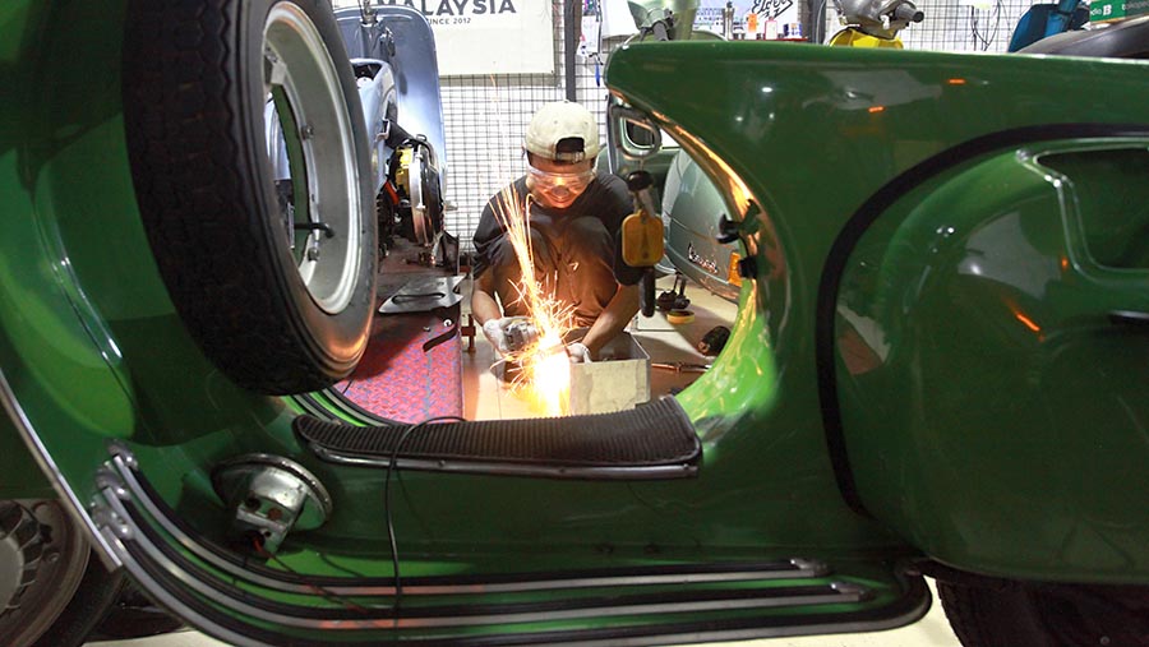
Give me the depth of the white baseball cap seen at (563, 130). [m] Answer in JSON. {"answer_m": 2.43}
Give me the depth of the chrome horn cast. [m] Answer in JSON. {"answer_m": 1.23}
Give me the depth of the dark trousers. [m] Answer in JSON. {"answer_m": 2.83}
